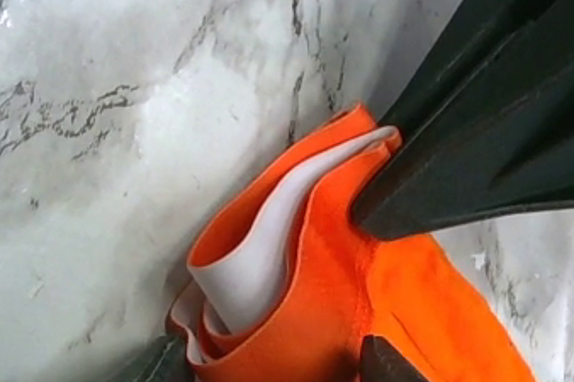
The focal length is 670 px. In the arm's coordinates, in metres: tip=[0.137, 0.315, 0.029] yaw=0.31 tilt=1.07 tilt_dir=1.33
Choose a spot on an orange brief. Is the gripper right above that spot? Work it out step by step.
Orange brief: pixel (296, 286)
Going straight down, the gripper lands at: (273, 353)
Gap right in the image ≈ 0.003 m
Gap up in the image ≈ 0.015 m
Image right, in the arm's axes = (cos(yaw), sin(yaw)) = (cos(0.31), sin(0.31)) = (0.952, 0.305)
Image up, in the arm's axes = (-sin(yaw), cos(yaw)) = (-0.305, 0.952)
Move = gap right × image right + gap up × image up = 0.003 × (0.952, 0.305) + 0.015 × (-0.305, 0.952) = (-0.002, 0.015) m
New position = tip + move = (0.137, 0.315) + (-0.002, 0.015) = (0.135, 0.330) m
Length of the move = √((-0.002)² + 0.015²) = 0.015 m
Lined up (within 0.02 m)? 0.015 < 0.02, so yes
